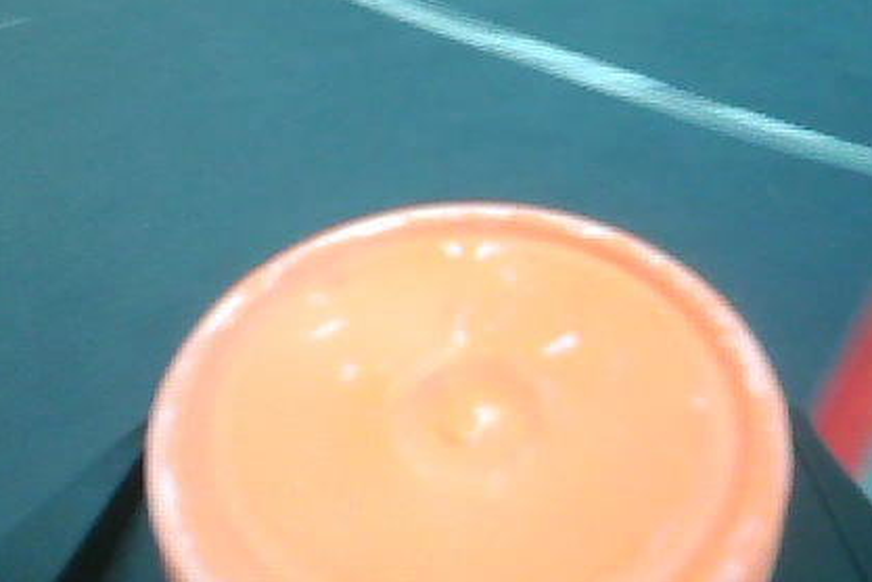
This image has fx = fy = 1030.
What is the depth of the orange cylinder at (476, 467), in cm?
8.5
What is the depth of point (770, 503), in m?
0.08
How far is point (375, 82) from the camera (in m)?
0.77
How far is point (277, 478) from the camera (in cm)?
8.6
